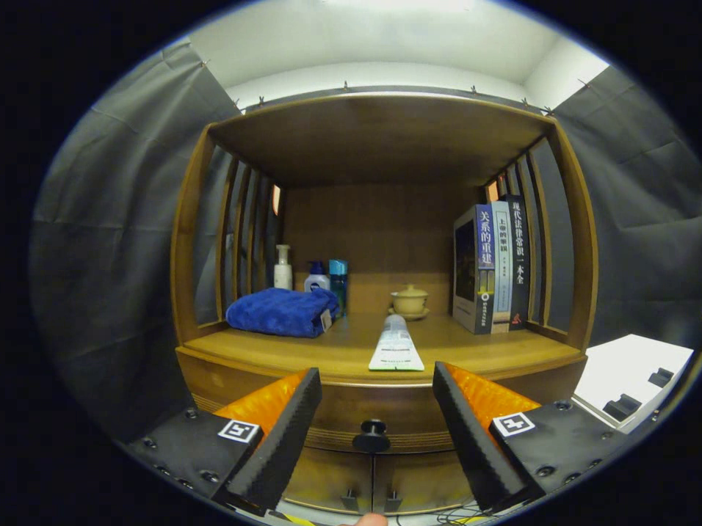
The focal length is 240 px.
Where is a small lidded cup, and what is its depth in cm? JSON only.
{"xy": [408, 301], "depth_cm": 48.4}
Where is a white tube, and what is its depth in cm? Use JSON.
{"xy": [396, 345], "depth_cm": 27.9}
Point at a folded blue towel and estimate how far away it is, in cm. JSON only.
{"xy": [283, 312], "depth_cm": 35.6}
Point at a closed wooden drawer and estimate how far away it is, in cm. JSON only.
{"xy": [370, 411], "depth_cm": 20.5}
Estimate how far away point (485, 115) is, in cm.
24.8
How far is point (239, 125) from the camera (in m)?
0.266
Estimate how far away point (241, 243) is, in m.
0.432
